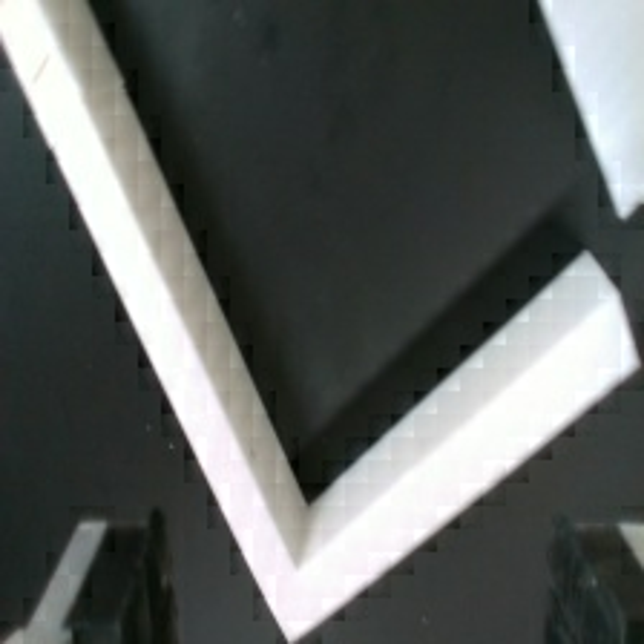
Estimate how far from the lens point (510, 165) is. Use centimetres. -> Roughly 19.6 cm from the viewpoint.
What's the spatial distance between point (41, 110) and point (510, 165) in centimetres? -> ~19.8 cm
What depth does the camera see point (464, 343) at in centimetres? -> I'd say 21.5 cm.
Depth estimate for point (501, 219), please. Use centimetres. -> 20.1 cm from the camera.
